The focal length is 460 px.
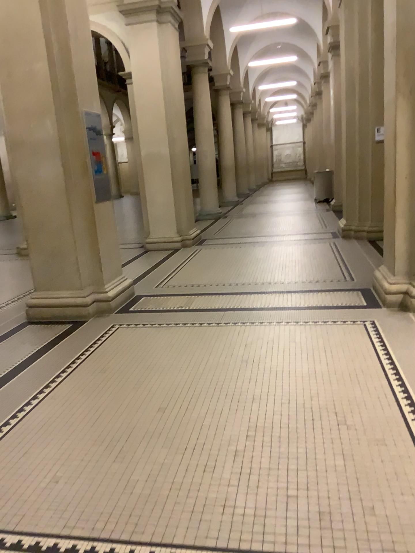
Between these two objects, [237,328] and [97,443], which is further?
[237,328]

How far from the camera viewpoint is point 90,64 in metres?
4.59

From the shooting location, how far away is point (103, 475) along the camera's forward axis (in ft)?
7.23

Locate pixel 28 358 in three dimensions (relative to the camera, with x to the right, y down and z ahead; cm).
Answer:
(-146, 72, 376)

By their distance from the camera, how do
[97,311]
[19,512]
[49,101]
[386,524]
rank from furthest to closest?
[97,311]
[49,101]
[19,512]
[386,524]

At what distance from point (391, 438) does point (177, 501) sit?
44.0 inches

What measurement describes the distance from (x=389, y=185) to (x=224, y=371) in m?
2.47

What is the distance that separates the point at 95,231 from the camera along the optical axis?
15.8ft

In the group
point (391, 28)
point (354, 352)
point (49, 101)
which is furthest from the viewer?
point (49, 101)

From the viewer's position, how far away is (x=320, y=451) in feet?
7.40

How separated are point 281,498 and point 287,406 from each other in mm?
766

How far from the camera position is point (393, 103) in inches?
160

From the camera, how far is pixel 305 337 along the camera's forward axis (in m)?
3.73

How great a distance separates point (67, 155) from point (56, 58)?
0.90 m

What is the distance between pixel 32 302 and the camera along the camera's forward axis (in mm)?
4727

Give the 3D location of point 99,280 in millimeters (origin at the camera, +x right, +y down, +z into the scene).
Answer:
(-1154, 112, 4934)

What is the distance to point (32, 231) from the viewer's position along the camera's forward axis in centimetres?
468

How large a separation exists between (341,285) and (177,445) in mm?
3073

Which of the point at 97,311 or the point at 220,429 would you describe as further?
the point at 97,311

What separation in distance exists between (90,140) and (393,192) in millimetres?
2996

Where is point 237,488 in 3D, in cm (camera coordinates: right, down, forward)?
(14, 97, 205)

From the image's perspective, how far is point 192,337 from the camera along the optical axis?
3.99 metres

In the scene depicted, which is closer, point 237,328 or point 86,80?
point 237,328
